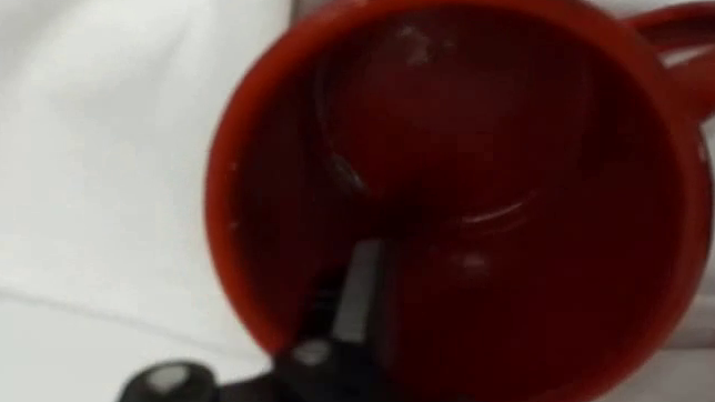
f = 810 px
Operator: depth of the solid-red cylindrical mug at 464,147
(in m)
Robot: ~0.214 metres
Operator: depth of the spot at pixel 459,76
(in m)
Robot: ~0.204 metres
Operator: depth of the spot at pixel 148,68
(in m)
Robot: ~0.205 metres
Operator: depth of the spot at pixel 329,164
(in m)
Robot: ~0.219 metres
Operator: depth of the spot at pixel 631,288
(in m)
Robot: ~0.166 metres
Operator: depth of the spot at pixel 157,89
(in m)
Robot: ~0.206 metres
